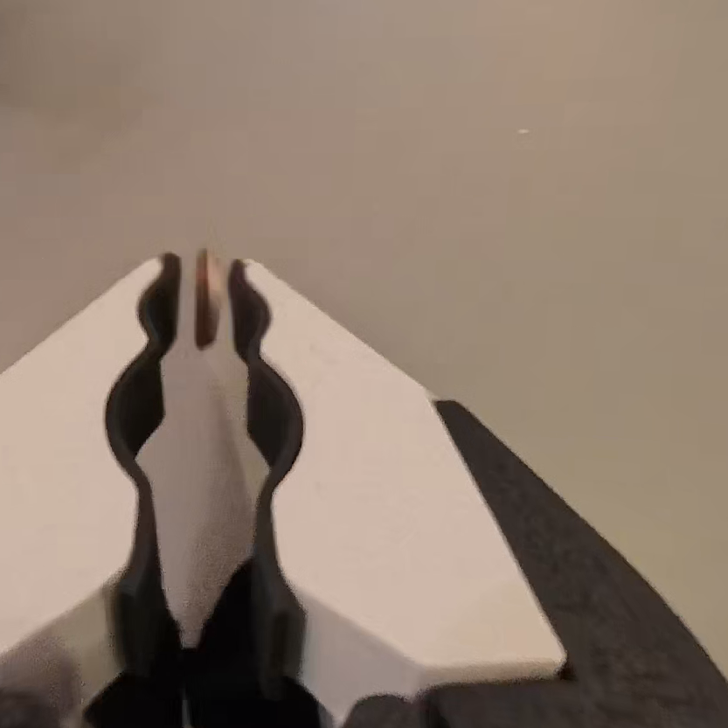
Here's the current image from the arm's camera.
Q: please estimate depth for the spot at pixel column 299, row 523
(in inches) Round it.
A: around 3 in
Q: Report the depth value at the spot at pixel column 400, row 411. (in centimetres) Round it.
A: around 10 cm
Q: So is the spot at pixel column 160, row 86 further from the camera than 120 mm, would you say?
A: yes
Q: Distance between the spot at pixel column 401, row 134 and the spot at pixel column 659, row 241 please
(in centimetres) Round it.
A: around 7 cm
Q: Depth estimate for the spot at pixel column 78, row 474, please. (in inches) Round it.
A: around 3 in
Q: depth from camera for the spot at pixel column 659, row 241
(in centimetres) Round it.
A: around 21 cm
